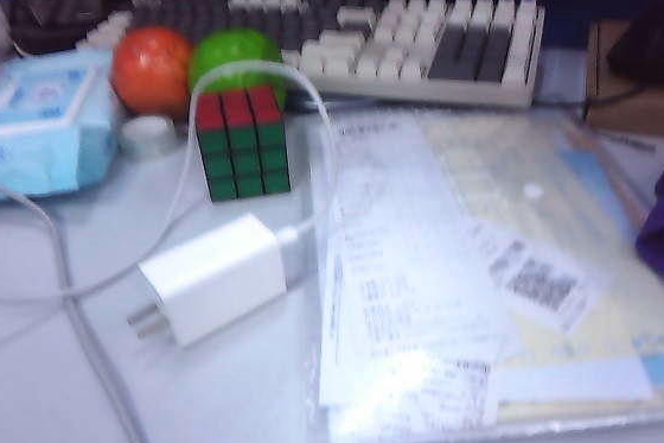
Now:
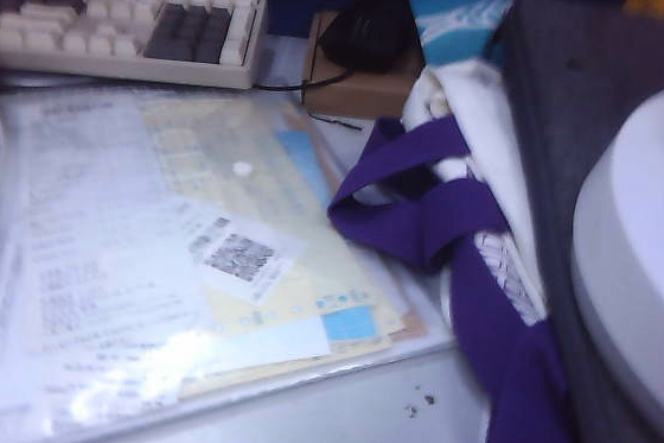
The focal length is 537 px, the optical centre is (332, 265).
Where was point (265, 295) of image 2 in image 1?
[573, 326]
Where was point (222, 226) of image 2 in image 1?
[518, 250]
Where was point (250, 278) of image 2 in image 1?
[556, 307]
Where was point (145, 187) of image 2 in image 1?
[439, 206]
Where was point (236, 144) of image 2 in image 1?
[521, 165]
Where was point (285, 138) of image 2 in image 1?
[571, 159]
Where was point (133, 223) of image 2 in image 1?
[433, 242]
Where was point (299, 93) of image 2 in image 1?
[579, 109]
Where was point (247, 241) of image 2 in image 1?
[547, 268]
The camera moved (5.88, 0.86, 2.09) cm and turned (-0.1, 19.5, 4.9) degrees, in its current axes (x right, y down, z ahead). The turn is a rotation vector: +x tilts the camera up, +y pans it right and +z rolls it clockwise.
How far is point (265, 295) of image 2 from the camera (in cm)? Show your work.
Match in image 1: (573, 326)
Lens distortion: small
Corrected for the turn = (573, 326) rotated by (0.1, -19.5, -4.9) degrees = (380, 308)
Disparity in x = 380 − 265 = 115 px
Pixels from centre = 380 − 332 = 48 px
Depth = (focal length × move right − pixels from centre × move ahead) ÷ disparity = (537 × 5.88 − 48 × 2.09) ÷ 115 = (3157.56 − 100.32) ÷ 115 = 3057.24 ÷ 115 = 26.6 cm
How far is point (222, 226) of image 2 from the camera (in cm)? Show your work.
Match in image 1: (518, 250)
Lens distortion: small
Corrected for the turn = (518, 250) rotated by (0.1, -19.5, -4.9) degrees = (327, 243)
Disparity in x = 327 − 222 = 105 px
Pixels from centre = 327 − 332 = -5 px
Depth = (focal length × move right − pixels from centre × move ahead) ÷ disparity = (537 × 5.88 − (-5) × 2.09) ÷ 105 = (3157.56 − (-10.45)) ÷ 105 = 3168.01 ÷ 105 = 30.2 cm
